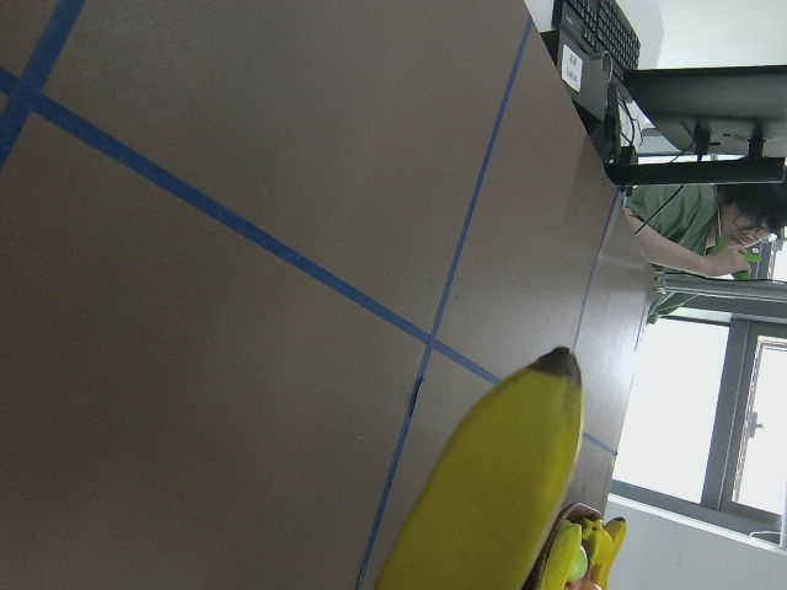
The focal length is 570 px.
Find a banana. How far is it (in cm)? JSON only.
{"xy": [474, 534], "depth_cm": 14.3}
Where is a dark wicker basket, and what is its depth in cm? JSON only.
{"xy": [572, 513], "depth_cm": 86.1}
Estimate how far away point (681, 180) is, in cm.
102.4
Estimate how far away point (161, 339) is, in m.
0.334
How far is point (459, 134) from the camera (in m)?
0.563
